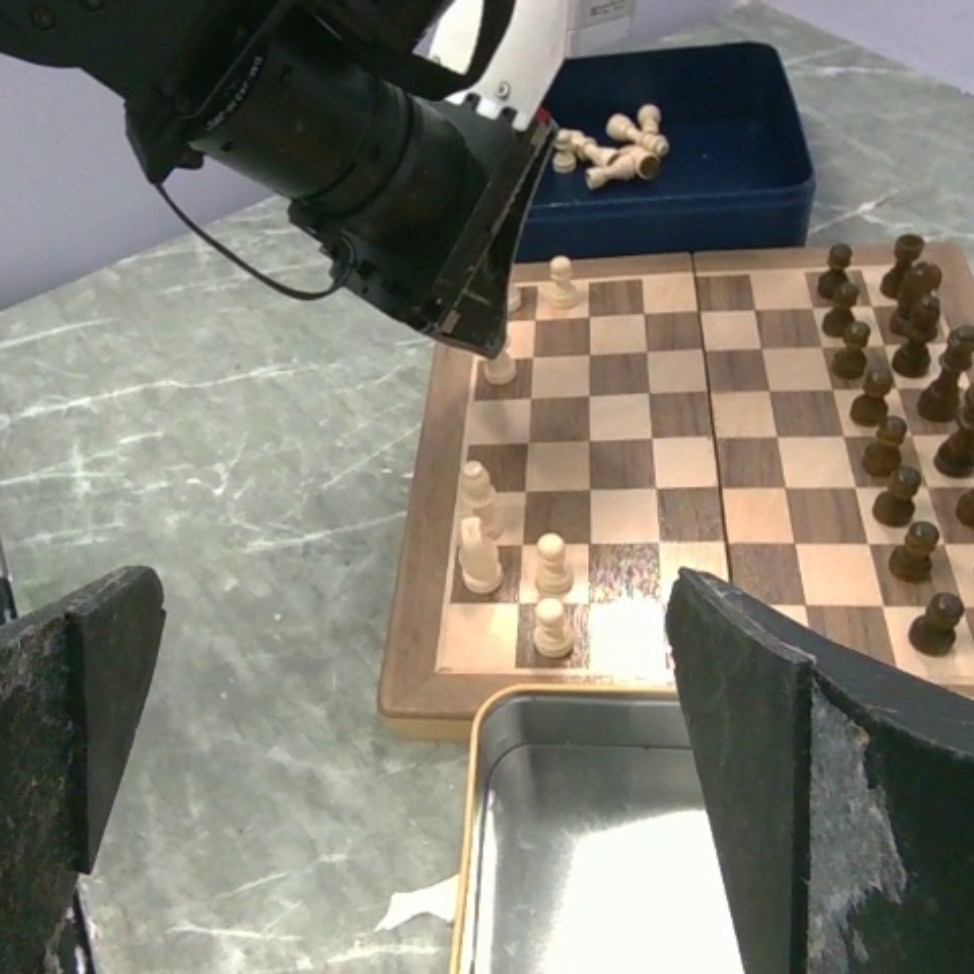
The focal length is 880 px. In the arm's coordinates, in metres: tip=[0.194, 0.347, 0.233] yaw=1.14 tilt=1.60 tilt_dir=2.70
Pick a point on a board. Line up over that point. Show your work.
Board: at (666, 441)
Where the gripper would land: (515, 943)
Error right in the image ≈ 0.085 m
Error up in the image ≈ 0.211 m
Image right, in the arm's axes = (cos(yaw), sin(yaw)) = (cos(1.14), sin(1.14)) = (0.418, 0.909)
Image up, in the arm's axes = (-sin(yaw), cos(yaw)) = (-0.909, 0.418)
Move = error right × image right + error up × image up = 0.085 × (0.418, 0.909) + 0.211 × (-0.909, 0.418) = (-0.156, 0.165) m
Target = tip + move = (0.194, 0.347) + (-0.156, 0.165) = (0.038, 0.512) m
Length of the move = √((-0.156)² + 0.165²) = 0.227 m
Already lined up (within 0.02 m)? 0.227 ≥ 0.02, so no
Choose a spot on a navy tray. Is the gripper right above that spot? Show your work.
Navy tray: at (725, 201)
Where the gripper would land: (515, 943)
Error right in the image ≈ 0.140 m
Error up in the image ≈ 0.355 m
Image right, in the arm's axes = (cos(yaw), sin(yaw)) = (cos(1.14), sin(1.14)) = (0.418, 0.909)
Image up, in the arm's axes = (-sin(yaw), cos(yaw)) = (-0.909, 0.418)
Move = error right × image right + error up × image up = 0.140 × (0.418, 0.909) + 0.355 × (-0.909, 0.418) = (-0.264, 0.276) m
Target = tip + move = (0.194, 0.347) + (-0.264, 0.276) = (-0.070, 0.623) m
Length of the move = √((-0.264)² + 0.276²) = 0.382 m
Lined up (within 0.02 m)? 0.382 ≥ 0.02, so no
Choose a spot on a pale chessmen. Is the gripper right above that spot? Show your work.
Pale chessmen: at (481, 559)
Where the gripper would land: (515, 943)
Error right in the image ≈ -0.004 m
Error up in the image ≈ 0.135 m
Image right, in the arm's axes = (cos(yaw), sin(yaw)) = (cos(1.14), sin(1.14)) = (0.418, 0.909)
Image up, in the arm's axes = (-sin(yaw), cos(yaw)) = (-0.909, 0.418)
Move = error right × image right + error up × image up = -0.004 × (0.418, 0.909) + 0.135 × (-0.909, 0.418) = (-0.124, 0.053) m
Target = tip + move = (0.194, 0.347) + (-0.124, 0.053) = (0.070, 0.400) m
Length of the move = √((-0.124)² + 0.053²) = 0.135 m
Lined up (within 0.02 m)? 0.135 ≥ 0.02, so no
